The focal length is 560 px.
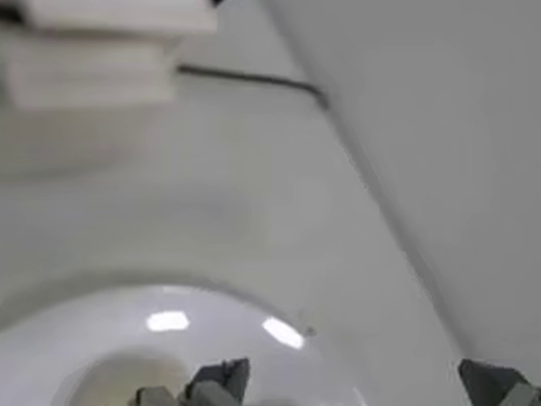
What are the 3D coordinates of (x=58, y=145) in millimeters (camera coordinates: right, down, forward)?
(-142, -38, 400)

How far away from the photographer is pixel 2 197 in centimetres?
36.4

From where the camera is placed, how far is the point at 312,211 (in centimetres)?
48.2

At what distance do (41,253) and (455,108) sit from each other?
1.188ft

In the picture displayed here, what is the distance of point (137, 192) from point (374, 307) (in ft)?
0.692

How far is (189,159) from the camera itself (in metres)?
0.448

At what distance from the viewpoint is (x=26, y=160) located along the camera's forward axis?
0.384 meters

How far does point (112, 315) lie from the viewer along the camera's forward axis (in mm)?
341

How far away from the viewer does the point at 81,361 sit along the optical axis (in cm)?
32.4

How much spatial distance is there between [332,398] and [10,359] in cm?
20.6

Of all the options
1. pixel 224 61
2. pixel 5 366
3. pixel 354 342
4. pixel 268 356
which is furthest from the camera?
pixel 224 61

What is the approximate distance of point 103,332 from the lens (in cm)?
33.6

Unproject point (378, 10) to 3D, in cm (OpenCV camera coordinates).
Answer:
(10.8, -19.0, 55.9)

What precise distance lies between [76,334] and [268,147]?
0.771 ft

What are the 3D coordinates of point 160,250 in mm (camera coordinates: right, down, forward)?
(-74, 33, 395)

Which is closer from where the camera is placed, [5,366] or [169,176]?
[5,366]

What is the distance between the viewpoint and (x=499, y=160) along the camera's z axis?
47.5 cm

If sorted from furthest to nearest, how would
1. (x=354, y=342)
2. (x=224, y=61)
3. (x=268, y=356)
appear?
(x=224, y=61), (x=354, y=342), (x=268, y=356)

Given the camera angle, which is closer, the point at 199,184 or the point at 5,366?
the point at 5,366

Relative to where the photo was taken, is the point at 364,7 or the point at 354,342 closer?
the point at 354,342

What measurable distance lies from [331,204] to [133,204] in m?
0.175

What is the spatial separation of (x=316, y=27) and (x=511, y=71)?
232 mm

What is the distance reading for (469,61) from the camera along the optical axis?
486 millimetres
